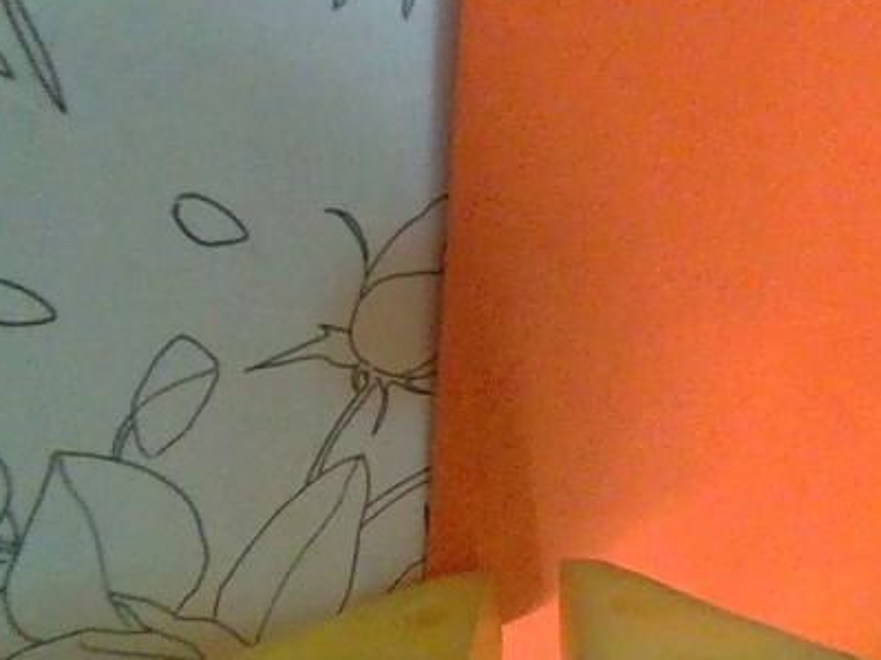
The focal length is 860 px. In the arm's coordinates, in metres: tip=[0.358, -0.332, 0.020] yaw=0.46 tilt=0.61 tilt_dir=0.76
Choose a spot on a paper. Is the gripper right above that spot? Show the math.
Paper: pixel (745, 157)
Where the gripper would land: (520, 600)
Gap right in the picture ≈ 0.029 m
Gap up in the picture ≈ 0.046 m
Picture right, in the arm's axes = (cos(yaw), sin(yaw)) = (cos(0.46), sin(0.46)) = (0.896, 0.444)
Picture up, in the arm's axes = (-sin(yaw), cos(yaw)) = (-0.444, 0.896)
Move = gap right · picture right + gap up · picture up = 0.029 · (0.896, 0.444) + 0.046 · (-0.444, 0.896) = (0.006, 0.054) m
Target = tip + move = (0.358, -0.332) + (0.006, 0.054) = (0.364, -0.278) m
Distance to move = √(0.006² + 0.054²) = 0.054 m
Lined up (within 0.02 m)? 0.054 ≥ 0.02, so no
